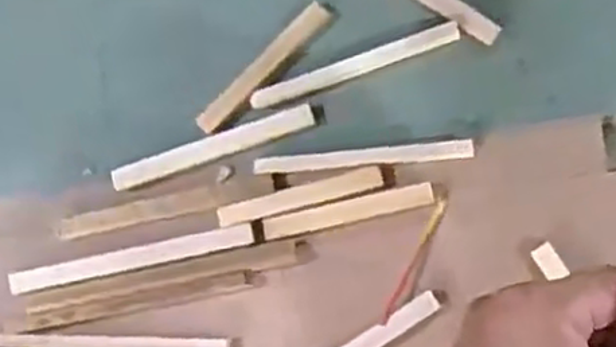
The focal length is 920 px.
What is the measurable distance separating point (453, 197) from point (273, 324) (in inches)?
5.44

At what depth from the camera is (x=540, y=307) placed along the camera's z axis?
34.7cm

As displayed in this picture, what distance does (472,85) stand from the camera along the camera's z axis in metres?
0.573

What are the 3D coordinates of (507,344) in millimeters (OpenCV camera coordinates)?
(75, 65, 343)

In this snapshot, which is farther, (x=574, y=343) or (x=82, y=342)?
(x=82, y=342)

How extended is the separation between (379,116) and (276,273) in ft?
0.390

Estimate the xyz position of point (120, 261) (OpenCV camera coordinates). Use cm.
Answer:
(-12.1, 5.7, 59.9)

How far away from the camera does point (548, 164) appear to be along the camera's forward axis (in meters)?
0.561

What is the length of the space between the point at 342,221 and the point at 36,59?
0.230 meters

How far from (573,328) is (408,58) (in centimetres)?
27.4

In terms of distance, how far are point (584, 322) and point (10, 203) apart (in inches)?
16.21

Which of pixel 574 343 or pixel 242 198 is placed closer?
pixel 574 343

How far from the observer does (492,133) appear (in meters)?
0.568

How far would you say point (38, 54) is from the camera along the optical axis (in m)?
0.621

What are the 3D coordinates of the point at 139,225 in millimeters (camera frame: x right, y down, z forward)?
(-109, 34, 600)

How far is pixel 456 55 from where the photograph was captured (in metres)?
0.577

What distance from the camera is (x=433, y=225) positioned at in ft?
1.877

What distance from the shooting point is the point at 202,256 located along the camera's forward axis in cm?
59.0

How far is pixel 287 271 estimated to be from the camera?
57.9 centimetres

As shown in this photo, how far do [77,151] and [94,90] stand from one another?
0.041 metres
